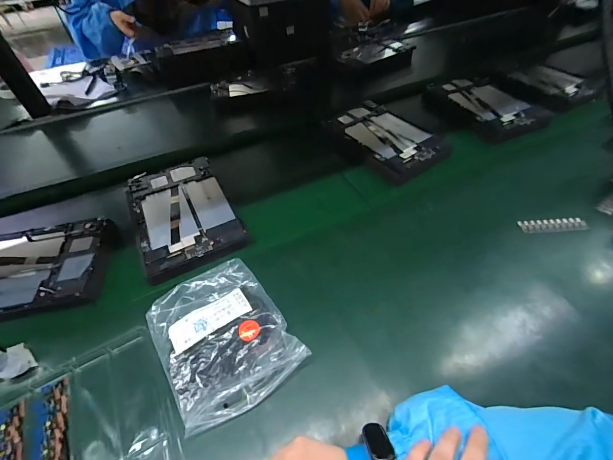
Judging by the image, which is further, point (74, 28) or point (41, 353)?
point (74, 28)

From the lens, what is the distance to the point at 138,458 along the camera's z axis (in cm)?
30.2

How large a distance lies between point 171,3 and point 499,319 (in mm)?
1424

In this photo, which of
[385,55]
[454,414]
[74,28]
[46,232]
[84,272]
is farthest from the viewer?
[74,28]

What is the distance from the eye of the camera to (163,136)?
1.001 m

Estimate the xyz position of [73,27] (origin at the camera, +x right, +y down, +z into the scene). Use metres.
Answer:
(-0.808, -0.700, 1.069)

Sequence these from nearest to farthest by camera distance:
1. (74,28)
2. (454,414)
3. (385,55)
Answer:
(454,414) < (385,55) < (74,28)

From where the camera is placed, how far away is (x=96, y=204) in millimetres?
630

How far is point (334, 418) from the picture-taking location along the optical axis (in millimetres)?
325

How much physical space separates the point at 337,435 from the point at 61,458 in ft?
0.900

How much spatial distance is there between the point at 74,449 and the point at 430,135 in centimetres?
70.1

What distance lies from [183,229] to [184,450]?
0.957 feet

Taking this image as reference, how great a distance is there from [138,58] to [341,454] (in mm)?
1223

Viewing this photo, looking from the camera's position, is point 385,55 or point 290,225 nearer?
point 290,225

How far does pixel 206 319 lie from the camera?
375mm

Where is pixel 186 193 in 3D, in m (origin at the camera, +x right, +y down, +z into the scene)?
(-0.210, -0.064, 0.539)

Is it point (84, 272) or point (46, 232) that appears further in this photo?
point (46, 232)

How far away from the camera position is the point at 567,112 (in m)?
0.738

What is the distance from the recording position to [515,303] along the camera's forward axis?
15.76 inches

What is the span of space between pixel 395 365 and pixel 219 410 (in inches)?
7.97

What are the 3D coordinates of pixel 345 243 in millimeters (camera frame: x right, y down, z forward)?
(63, 21, 499)

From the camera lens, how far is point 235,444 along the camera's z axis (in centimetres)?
30.6

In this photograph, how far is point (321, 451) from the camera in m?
0.272
